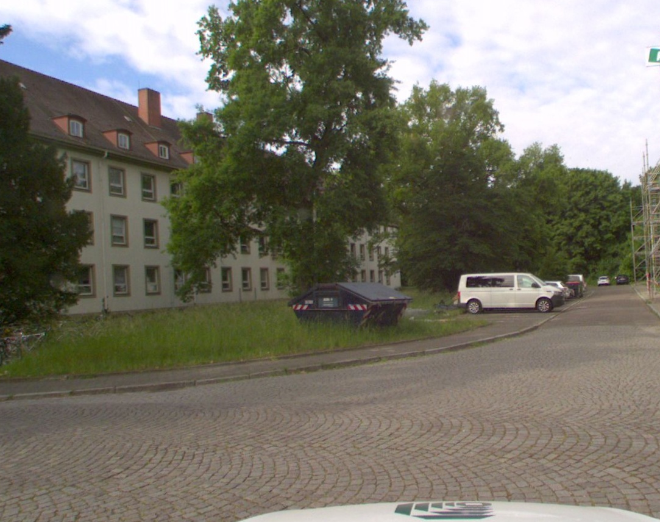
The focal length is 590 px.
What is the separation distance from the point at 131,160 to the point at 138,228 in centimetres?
487

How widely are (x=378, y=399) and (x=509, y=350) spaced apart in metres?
5.73

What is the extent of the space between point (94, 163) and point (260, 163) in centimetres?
1671

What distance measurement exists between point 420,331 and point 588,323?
607 centimetres

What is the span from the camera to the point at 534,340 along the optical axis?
14.1m

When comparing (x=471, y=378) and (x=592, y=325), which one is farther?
(x=592, y=325)

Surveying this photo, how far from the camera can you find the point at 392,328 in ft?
55.1

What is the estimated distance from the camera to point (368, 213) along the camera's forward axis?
34.5 m

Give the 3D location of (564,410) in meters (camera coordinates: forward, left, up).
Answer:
(6.14, -2.61, -1.63)

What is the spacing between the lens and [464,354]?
485 inches

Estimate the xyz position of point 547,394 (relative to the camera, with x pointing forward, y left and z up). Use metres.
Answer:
(7.13, -2.81, -1.68)

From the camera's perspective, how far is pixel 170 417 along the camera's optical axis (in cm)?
782

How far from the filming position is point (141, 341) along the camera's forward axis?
1509cm

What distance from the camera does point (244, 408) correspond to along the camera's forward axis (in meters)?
7.93

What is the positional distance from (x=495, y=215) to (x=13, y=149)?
97.5 ft

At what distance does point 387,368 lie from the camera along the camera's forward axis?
1112 centimetres

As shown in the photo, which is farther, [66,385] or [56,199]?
[56,199]

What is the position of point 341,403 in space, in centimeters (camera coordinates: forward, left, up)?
(775, -21, -184)

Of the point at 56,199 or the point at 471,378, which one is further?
the point at 56,199

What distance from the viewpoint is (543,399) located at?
22.8 feet

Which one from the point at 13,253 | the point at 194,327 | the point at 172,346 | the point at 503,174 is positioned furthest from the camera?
the point at 503,174

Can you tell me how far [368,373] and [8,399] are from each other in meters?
6.62

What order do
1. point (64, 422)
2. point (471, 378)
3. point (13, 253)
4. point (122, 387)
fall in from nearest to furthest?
point (64, 422) → point (471, 378) → point (122, 387) → point (13, 253)
